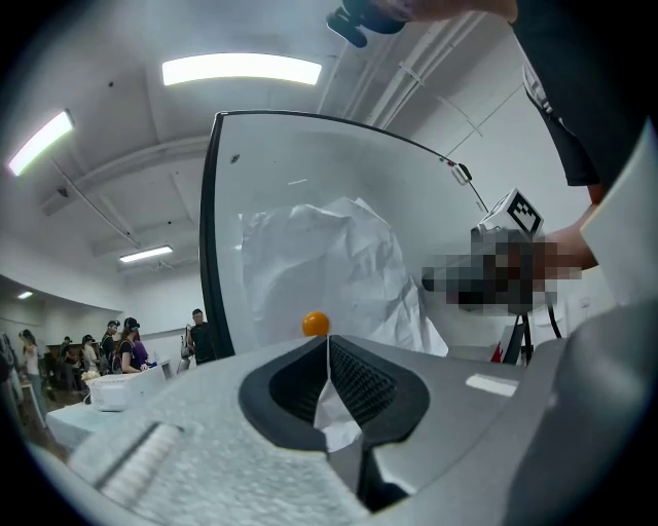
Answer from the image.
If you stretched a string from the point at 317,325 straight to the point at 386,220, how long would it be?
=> 0.217 m.
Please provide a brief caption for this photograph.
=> Gripper facing a white board indoors
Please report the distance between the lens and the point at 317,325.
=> 0.160 m.
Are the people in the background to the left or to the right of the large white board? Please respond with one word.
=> Left
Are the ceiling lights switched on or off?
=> Switched on
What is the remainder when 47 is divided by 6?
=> The remainder is 5
